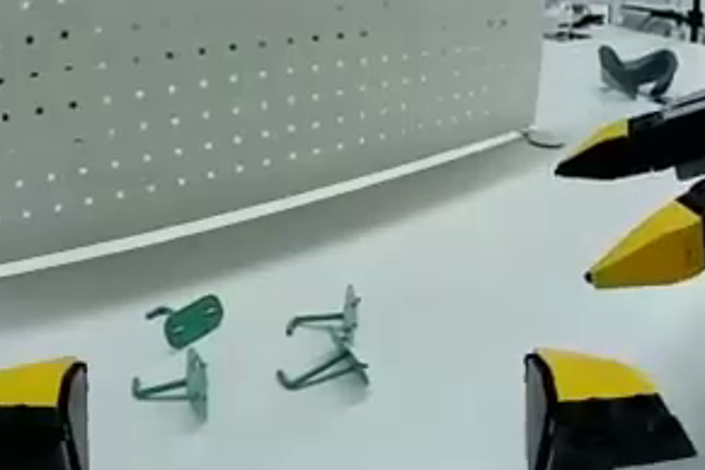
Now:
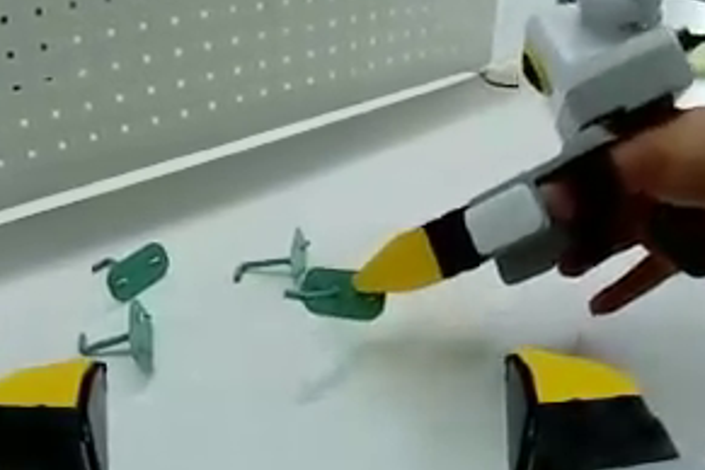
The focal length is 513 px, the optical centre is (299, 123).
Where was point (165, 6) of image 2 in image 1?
[224, 64]
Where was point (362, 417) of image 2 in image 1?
[407, 464]
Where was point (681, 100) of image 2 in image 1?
out of view
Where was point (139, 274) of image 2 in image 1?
[195, 324]
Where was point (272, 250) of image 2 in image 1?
[325, 306]
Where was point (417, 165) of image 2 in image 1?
[465, 223]
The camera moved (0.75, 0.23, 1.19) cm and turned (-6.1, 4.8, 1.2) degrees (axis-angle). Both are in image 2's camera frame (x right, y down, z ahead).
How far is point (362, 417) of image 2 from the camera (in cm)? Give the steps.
Match in image 1: (407, 464)
Lens distortion: too large to triangulate
Depth by eye: about 20.6 cm
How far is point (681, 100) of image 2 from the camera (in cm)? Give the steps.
Match in image 1: out of view, so can't triangulate
Depth by eye: about 55.0 cm
